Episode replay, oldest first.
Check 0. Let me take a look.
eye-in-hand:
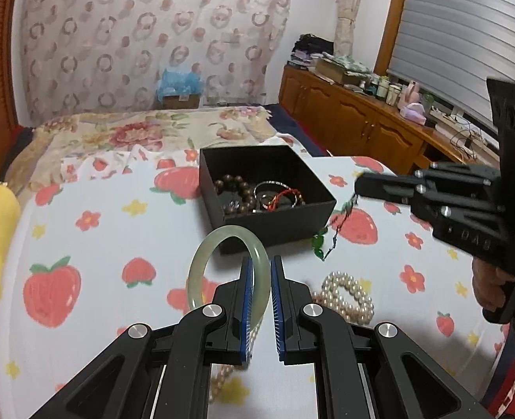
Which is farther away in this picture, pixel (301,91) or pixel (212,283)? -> pixel (301,91)
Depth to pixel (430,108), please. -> roughly 1.2 m
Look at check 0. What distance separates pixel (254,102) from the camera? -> roughly 2.1 m
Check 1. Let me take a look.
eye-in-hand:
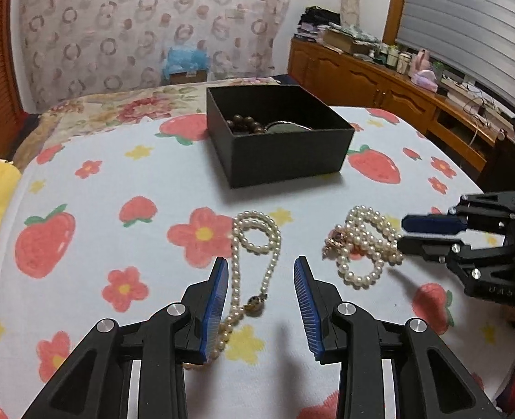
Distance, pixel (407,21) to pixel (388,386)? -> roughly 2.2 m
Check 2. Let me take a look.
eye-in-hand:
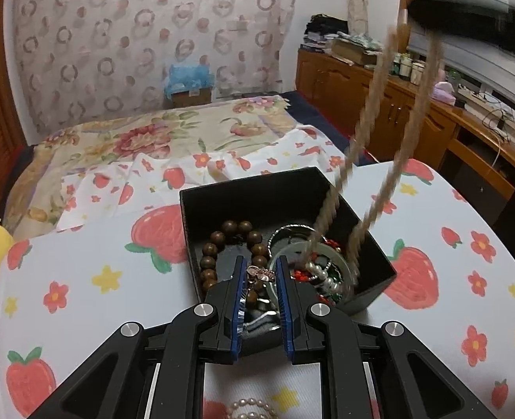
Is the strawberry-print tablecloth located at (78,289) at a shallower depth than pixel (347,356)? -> no
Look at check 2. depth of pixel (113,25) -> roughly 1.1 m
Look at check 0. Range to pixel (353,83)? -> roughly 1.5 m
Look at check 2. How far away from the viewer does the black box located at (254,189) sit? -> roughly 0.2 m
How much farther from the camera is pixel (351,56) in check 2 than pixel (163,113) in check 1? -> 0.4 m
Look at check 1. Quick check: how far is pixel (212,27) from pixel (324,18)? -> roughly 1.0 m
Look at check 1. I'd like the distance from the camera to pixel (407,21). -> roughly 1.2 m
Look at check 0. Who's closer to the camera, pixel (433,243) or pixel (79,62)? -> pixel (433,243)
